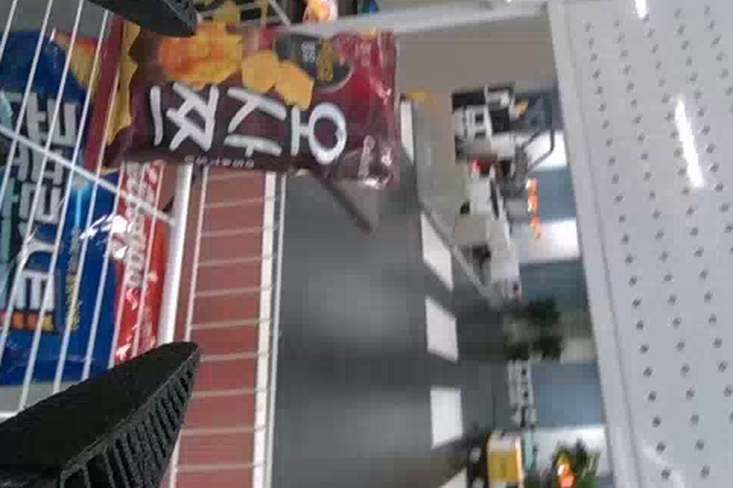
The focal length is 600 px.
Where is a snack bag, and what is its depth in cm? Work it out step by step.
Pixel: (272, 99)
Endpoints: (119, 91), (395, 110)
Apparent span = √((395 − 119)² + (110 − 91)²) = 277 px
Actual span ≈ 22.5 cm
Distance from the camera = focal length × actual span ÷ apparent span = 600 × 22.5 ÷ 277 = 48.7 cm
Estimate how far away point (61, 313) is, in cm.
44.1
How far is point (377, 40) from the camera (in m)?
0.556
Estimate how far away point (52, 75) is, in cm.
46.2
